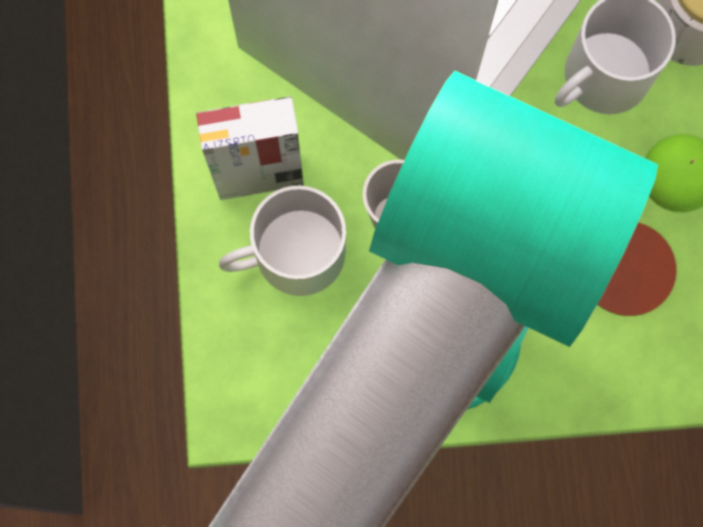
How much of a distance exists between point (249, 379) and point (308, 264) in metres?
0.130

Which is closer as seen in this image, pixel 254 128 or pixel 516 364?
pixel 254 128

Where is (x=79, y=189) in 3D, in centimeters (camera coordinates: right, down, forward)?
(-42.6, -11.6, 203.3)

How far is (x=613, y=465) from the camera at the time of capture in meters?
1.946

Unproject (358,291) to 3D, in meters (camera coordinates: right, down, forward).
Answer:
(0.007, 0.028, 1.311)

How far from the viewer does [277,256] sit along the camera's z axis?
4.312 feet

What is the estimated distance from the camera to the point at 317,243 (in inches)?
51.87

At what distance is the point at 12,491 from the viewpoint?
1522 millimetres

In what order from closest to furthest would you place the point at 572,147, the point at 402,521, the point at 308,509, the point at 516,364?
the point at 572,147
the point at 308,509
the point at 516,364
the point at 402,521

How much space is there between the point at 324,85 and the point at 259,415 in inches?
13.09

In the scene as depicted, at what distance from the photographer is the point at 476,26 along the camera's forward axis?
3.052 ft

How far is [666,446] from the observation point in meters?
1.952

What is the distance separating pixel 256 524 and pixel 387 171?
595 mm

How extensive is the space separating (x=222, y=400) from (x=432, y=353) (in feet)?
2.081

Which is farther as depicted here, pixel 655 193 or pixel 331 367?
pixel 655 193

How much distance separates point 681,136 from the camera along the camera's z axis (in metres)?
1.286

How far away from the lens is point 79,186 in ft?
6.672
